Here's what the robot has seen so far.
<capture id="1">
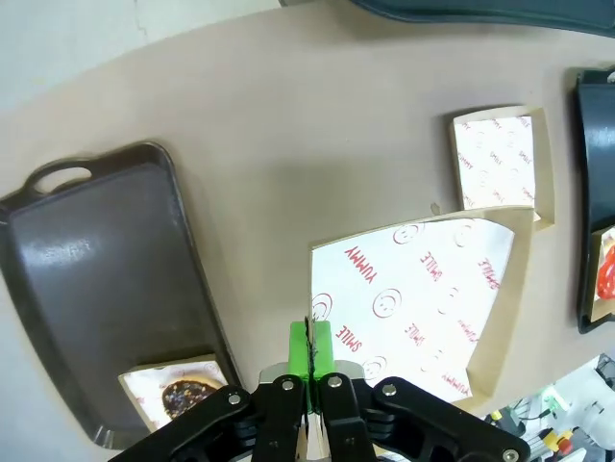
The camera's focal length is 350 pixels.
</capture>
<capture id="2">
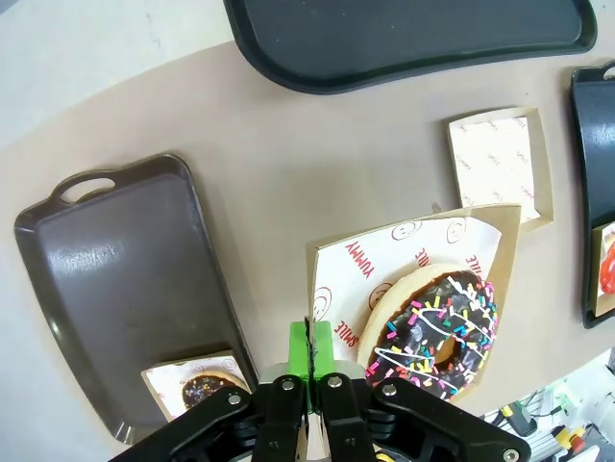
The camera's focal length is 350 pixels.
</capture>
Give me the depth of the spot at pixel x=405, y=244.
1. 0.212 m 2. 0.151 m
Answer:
2.
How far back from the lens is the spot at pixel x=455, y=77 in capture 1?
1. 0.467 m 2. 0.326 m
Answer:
2.
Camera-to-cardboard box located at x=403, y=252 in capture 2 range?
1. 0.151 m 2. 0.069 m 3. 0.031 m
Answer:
1.
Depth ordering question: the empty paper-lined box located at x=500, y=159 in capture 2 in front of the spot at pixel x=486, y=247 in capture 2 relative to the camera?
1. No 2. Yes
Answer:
1.
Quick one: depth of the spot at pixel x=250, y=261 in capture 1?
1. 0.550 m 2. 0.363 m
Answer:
2.
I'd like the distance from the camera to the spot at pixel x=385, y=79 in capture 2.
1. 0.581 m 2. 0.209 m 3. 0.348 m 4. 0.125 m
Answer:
3.
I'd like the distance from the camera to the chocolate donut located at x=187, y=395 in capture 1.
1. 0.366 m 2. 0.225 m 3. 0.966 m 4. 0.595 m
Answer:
1.
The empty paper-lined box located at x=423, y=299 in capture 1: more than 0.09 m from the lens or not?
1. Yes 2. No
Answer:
1.
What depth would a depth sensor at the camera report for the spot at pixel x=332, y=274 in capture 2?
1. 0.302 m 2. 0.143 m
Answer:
2.
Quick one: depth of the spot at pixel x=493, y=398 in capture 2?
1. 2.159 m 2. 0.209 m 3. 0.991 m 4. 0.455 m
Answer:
4.
